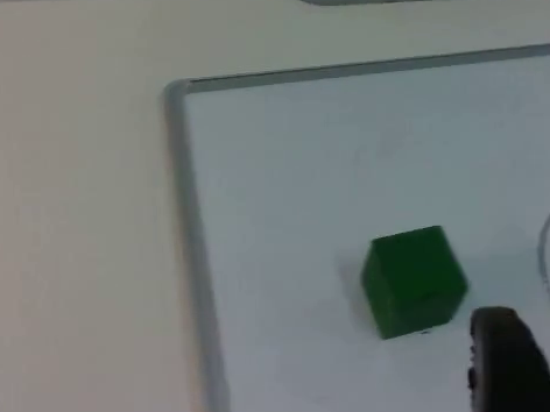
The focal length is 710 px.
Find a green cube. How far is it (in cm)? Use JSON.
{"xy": [415, 283], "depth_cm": 43.3}
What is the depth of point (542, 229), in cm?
54.1
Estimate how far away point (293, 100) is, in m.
0.603
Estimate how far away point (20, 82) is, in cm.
58.1
